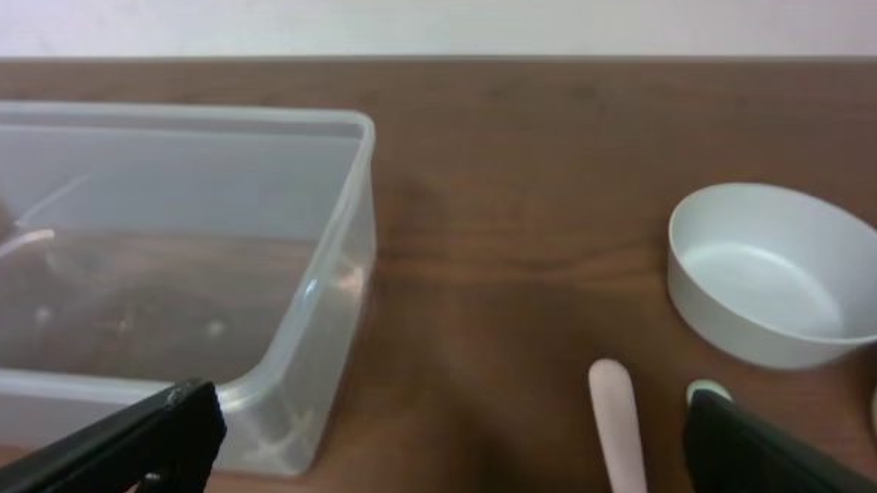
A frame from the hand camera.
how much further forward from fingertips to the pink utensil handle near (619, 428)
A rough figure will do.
112 mm ahead.
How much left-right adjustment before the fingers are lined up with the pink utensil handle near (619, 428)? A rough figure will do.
From here, 87 mm to the right.
